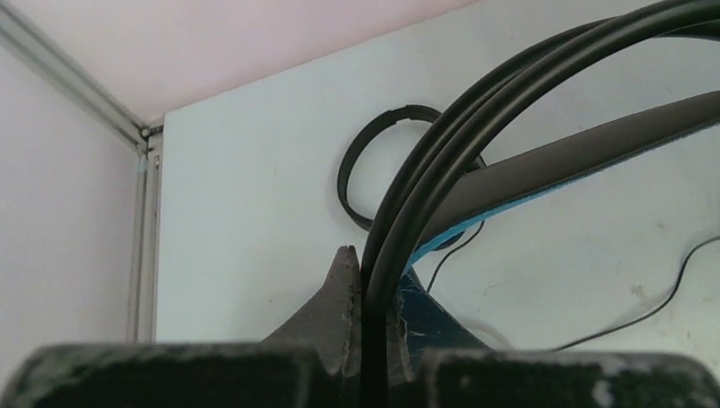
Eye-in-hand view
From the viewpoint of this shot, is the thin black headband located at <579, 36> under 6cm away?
no
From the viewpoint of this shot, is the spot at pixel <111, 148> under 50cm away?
no
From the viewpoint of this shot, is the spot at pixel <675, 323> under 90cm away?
yes
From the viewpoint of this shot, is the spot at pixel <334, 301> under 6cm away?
no
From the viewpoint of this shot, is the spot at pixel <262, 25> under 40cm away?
no
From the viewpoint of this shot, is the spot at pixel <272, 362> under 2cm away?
no
